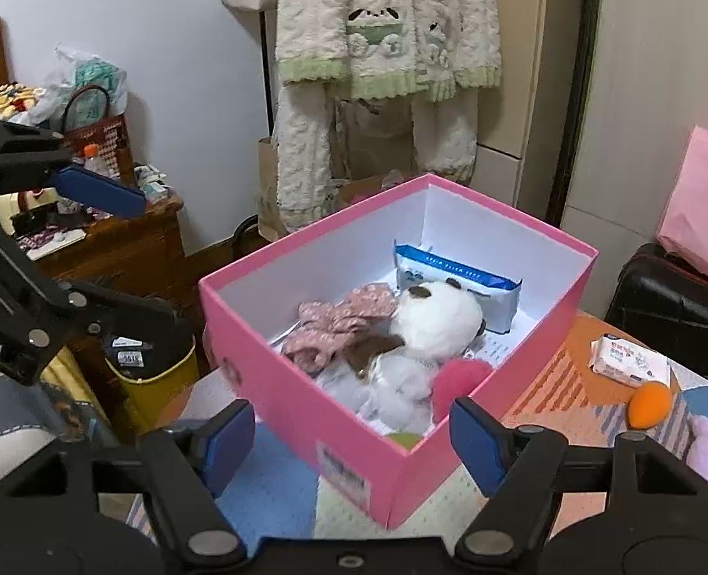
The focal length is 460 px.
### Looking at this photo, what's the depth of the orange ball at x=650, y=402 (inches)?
13.8 in

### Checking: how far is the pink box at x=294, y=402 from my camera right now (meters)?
0.299 m

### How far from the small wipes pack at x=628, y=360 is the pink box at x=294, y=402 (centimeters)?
32.8 cm

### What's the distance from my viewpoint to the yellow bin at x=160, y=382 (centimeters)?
99.4 cm

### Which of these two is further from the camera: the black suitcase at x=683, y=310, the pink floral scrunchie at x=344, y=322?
The black suitcase

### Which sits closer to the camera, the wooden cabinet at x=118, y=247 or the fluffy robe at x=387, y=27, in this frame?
The fluffy robe

